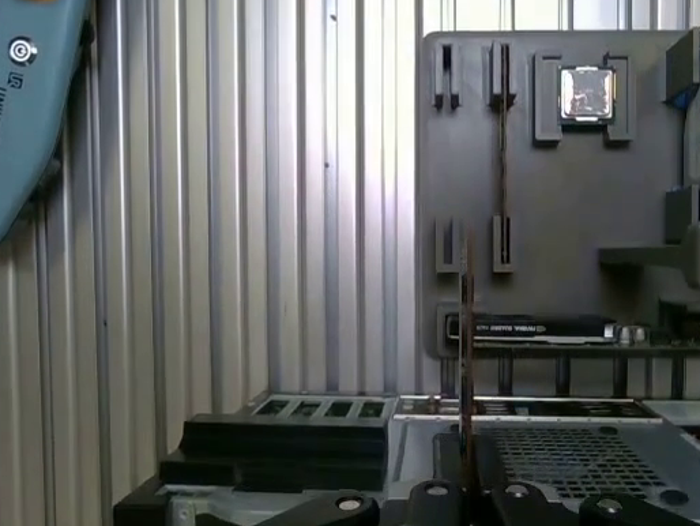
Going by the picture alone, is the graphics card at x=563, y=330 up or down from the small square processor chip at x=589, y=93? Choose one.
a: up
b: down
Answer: b: down
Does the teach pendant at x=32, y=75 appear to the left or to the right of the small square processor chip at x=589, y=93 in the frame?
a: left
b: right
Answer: a: left
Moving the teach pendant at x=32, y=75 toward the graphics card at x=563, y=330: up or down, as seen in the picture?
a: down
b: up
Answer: a: down
